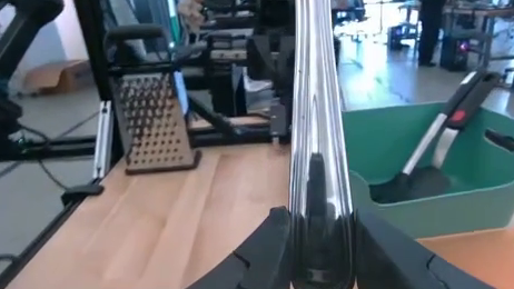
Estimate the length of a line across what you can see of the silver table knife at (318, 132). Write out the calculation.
Real span: about 1.6 cm
Endpoints: (291, 133), (344, 132)
Span in the image = sqrt((344 - 291)^2 + (133 - 132)^2) = 53 px
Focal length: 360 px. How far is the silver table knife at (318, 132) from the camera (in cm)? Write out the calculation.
Depth = focal length * real span / span in the image = 360 * 1.6 / 53 = 10.9 cm
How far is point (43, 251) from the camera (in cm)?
44.3
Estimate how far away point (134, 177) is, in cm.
62.6
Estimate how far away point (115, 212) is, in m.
0.520
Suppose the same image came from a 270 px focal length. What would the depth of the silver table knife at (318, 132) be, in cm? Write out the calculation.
Depth = focal length * real span / span in the image = 270 * 1.6 / 53 = 8.2 cm
